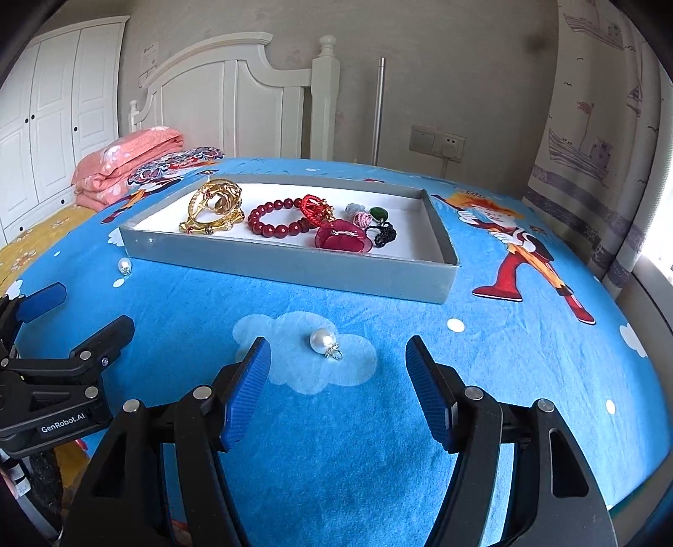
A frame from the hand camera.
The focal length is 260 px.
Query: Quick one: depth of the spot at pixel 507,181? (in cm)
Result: about 67.5 cm
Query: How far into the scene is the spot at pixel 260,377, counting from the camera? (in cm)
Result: about 10.2 cm
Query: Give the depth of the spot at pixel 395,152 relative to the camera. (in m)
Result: about 0.787 m
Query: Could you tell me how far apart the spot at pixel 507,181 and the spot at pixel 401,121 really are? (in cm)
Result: about 40.3 cm
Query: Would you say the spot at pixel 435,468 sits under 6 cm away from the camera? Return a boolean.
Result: false
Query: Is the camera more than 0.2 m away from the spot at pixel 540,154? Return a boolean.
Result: true
